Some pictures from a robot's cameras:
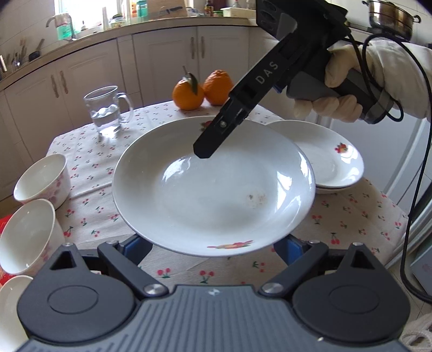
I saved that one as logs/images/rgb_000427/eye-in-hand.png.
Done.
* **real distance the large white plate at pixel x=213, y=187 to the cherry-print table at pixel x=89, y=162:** 274 millimeters
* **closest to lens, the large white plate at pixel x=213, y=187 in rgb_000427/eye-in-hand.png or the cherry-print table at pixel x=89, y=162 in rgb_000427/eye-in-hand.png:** the large white plate
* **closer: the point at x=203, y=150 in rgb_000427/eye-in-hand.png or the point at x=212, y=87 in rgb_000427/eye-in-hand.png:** the point at x=203, y=150 in rgb_000427/eye-in-hand.png
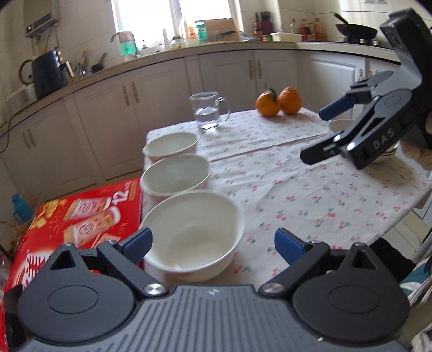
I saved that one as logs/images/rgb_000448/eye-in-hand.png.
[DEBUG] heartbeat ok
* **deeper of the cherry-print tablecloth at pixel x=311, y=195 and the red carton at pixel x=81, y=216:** the red carton
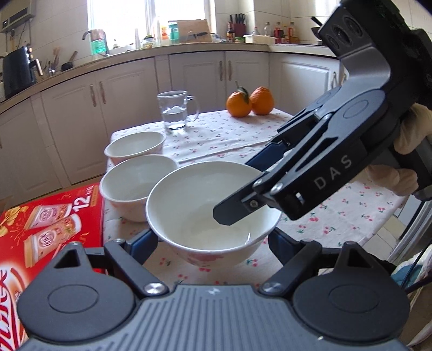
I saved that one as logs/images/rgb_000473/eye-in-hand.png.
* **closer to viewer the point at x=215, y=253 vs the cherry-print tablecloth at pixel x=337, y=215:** the point at x=215, y=253
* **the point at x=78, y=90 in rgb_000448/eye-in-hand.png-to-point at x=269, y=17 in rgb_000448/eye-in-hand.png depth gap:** 368 millimeters
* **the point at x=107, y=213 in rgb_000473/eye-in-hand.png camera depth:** 264 millimeters
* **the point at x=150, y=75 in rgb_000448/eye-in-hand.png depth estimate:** 1055 millimeters
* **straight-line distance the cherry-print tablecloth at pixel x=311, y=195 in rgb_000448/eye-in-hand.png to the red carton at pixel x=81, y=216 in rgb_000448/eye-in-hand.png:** 439 millimeters
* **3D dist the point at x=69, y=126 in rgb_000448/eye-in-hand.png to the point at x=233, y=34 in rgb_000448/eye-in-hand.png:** 1460 millimeters
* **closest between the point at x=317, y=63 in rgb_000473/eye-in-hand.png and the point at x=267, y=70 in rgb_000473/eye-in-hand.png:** the point at x=317, y=63 in rgb_000473/eye-in-hand.png
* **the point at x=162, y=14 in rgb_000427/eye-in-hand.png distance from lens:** 1054 millimeters
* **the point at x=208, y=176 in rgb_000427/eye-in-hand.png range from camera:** 200 millimeters
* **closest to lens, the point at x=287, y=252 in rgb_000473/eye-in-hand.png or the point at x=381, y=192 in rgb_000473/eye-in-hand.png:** the point at x=287, y=252 in rgb_000473/eye-in-hand.png
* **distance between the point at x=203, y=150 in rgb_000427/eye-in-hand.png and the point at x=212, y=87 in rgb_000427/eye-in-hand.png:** 364 millimeters
